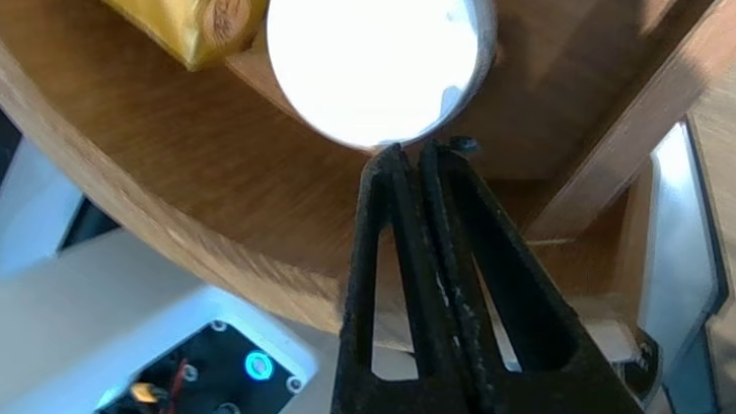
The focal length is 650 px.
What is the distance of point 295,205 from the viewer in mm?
245

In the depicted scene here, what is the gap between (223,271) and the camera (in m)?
0.21

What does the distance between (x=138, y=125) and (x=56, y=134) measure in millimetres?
31

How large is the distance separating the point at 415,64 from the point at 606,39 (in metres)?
0.07

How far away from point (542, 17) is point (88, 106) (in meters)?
0.17

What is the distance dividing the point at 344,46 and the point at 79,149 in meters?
0.10

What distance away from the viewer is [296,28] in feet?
0.75

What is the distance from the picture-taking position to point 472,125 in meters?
0.26

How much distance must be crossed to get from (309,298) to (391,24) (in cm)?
9.4

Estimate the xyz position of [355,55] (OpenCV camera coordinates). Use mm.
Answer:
(-5, -53, 225)

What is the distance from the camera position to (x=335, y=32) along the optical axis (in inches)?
8.87

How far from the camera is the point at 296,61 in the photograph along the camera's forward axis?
0.767 feet

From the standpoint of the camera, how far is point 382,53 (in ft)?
0.73

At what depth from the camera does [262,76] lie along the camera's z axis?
11.61 inches

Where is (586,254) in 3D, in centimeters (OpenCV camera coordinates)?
(6.2, 1.3, 19.3)

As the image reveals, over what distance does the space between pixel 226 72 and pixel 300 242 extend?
0.368ft

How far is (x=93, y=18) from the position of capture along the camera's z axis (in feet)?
0.86

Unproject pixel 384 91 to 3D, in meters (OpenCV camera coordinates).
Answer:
(0.005, -0.040, 0.225)
